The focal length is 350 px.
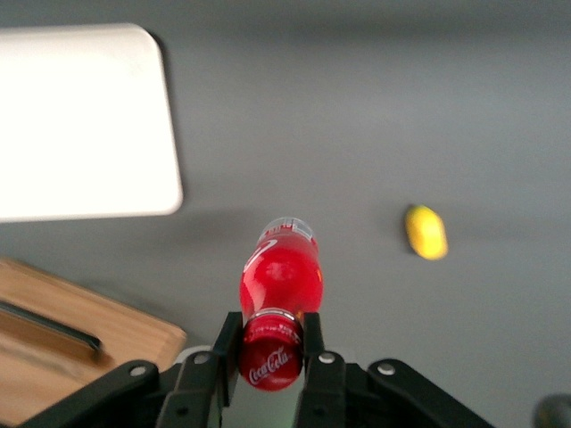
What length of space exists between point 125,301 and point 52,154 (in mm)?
268

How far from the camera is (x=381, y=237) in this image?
0.565 meters

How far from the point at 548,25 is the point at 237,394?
79.1cm

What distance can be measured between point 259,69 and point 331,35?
0.109 meters

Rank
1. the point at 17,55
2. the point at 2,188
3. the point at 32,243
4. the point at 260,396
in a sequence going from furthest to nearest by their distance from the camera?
1. the point at 260,396
2. the point at 32,243
3. the point at 2,188
4. the point at 17,55

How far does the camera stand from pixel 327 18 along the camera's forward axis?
461mm

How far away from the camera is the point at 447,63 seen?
1.579 feet

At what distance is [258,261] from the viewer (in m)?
0.194

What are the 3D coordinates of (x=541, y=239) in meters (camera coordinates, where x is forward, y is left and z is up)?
(0.572, -0.422, -0.042)

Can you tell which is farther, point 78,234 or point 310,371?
point 78,234

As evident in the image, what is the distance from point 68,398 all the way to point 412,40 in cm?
53.0

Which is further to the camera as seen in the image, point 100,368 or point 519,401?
point 519,401

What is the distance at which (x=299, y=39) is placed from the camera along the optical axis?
468 millimetres

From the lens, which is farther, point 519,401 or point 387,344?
point 519,401

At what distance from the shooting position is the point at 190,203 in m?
0.542

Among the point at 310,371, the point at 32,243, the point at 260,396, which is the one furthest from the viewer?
the point at 260,396

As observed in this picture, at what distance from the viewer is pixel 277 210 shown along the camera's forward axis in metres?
0.547

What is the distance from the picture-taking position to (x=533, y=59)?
48.2cm

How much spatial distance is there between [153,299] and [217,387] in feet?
1.782

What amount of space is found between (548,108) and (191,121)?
1.726 ft

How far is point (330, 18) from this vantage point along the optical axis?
1.512 feet

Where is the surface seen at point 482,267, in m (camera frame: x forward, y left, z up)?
(0.586, -0.331, -0.090)

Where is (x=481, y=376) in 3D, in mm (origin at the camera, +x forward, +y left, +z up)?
(665, -374, -317)
